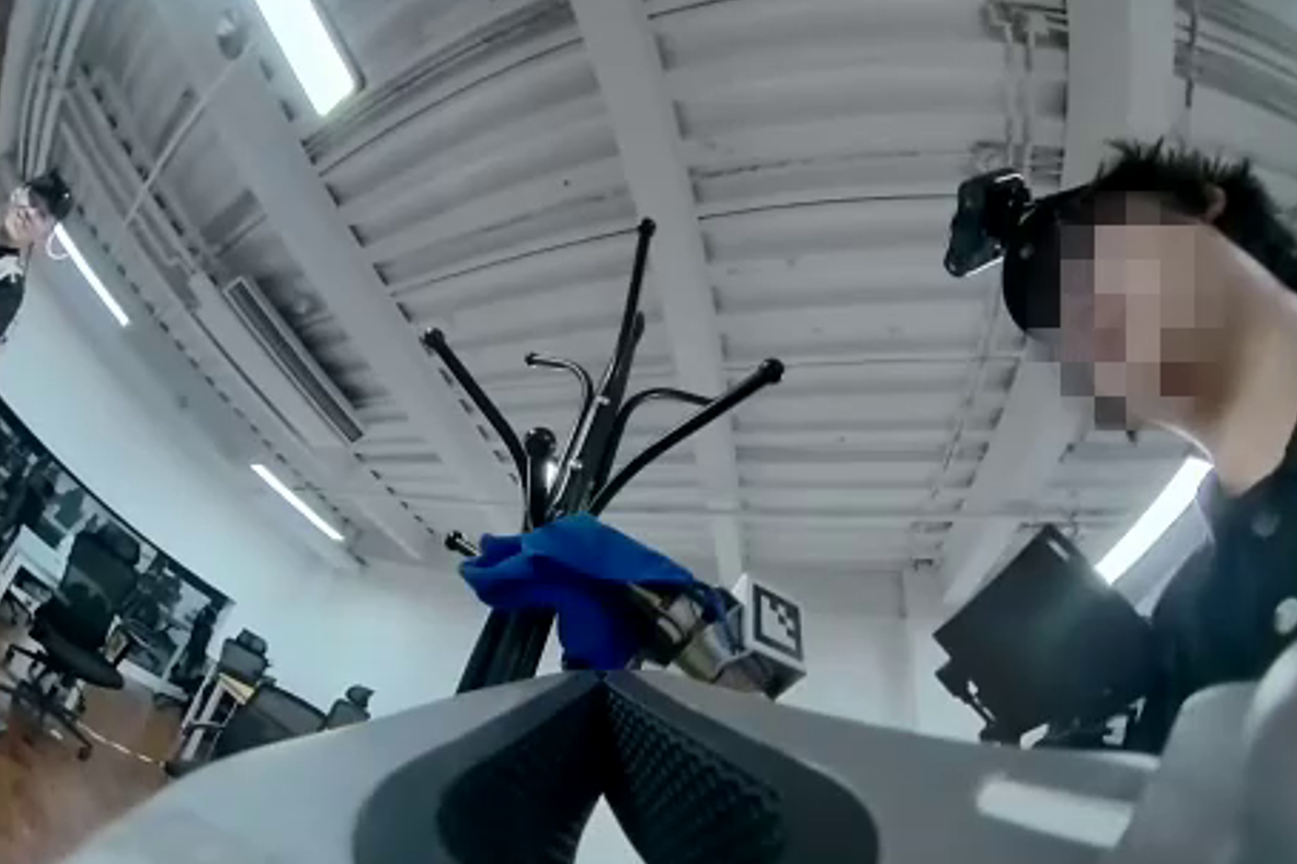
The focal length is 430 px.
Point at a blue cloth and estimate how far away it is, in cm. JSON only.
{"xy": [574, 566], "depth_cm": 28.1}
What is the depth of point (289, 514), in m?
4.196
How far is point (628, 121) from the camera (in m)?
1.177
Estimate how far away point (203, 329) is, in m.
2.522
